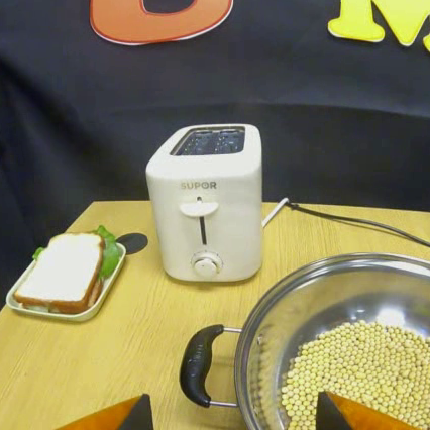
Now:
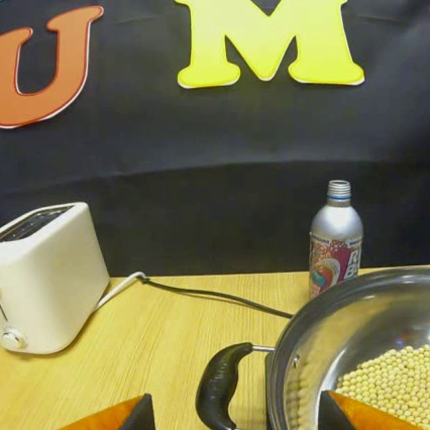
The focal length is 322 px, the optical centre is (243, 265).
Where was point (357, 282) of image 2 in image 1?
moved
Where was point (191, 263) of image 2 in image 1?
hidden
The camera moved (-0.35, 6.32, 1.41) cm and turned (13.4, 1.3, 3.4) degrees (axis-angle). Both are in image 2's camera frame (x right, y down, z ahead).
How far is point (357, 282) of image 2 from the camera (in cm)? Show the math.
Match in image 1: it moved, so can't triangulate
Depth by eye ≈ 26.0 cm
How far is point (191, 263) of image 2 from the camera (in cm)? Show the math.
Match in image 1: hidden, so can't triangulate
Depth by eye ≈ 63.4 cm
